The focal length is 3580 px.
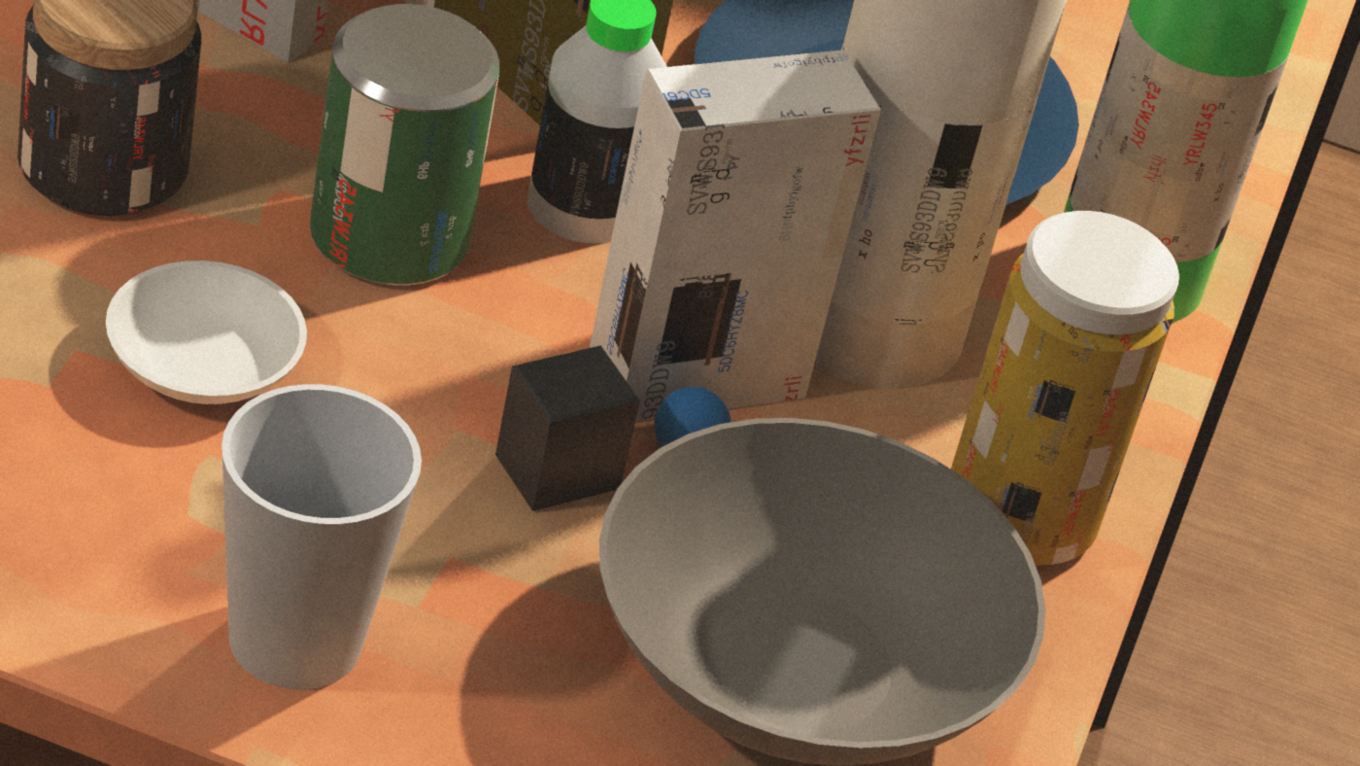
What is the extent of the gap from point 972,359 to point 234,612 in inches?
15.87

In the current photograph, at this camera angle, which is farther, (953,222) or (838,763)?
(953,222)

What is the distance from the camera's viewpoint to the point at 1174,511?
228.1 cm

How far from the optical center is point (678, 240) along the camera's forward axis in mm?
1515

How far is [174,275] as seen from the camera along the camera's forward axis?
157.8 centimetres

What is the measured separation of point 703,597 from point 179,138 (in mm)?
328

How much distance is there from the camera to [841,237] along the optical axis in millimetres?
1550

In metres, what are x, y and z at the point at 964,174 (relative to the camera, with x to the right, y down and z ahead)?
(0.123, -0.090, 1.548)

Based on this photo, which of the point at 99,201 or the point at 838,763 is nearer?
the point at 838,763

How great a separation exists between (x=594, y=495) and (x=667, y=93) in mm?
181

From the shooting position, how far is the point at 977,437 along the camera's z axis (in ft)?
5.026

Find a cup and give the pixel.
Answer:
[299, 561]

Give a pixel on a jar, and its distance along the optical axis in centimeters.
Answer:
(1068, 377), 148.0 centimeters

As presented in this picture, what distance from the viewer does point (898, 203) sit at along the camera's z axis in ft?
5.112

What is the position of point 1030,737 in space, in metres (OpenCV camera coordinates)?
(0.145, 0.147, 1.486)

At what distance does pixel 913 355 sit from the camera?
1.619 m

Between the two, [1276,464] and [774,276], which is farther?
[1276,464]

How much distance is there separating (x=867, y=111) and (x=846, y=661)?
0.756 feet

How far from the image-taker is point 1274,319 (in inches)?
109.01
